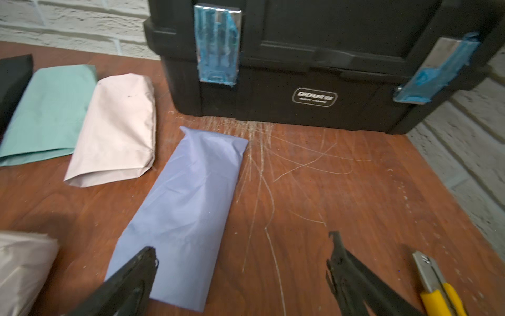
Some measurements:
[request] What would it take, sideways and vertically, for the arm to point at the yellow utility knife? (Unit: millimeters) Digits only. Use signs: + is right and down.
[reply] 166, 82
[request] How far does the hand have to reach forward to get level with the yellow utility knife? (Unit: millimeters) Digits only.
[reply] 22
